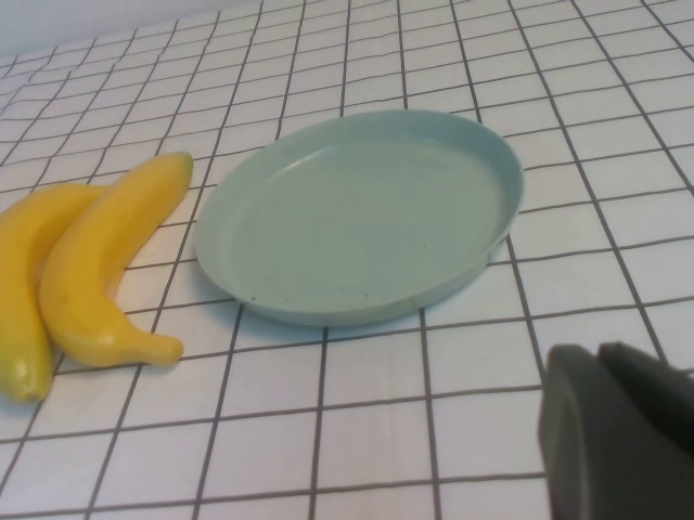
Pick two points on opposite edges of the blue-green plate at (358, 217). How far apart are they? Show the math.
Physical size ~ 19.4 cm
Edge pixels: (199, 259), (523, 178)
Size in the image = sqrt((523 - 199)**2 + (259 - 178)**2) = 334 px
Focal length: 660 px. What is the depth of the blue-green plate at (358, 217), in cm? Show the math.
Depth = focal length * physical size / size in the image = 660 * 19.4 / 334 = 38.3 cm
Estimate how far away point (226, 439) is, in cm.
30.6
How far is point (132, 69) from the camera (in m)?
0.691
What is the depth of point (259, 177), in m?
0.454
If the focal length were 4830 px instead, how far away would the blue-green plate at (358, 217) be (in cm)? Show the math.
Depth = focal length * physical size / size in the image = 4830 * 19.4 / 334 = 280.5 cm
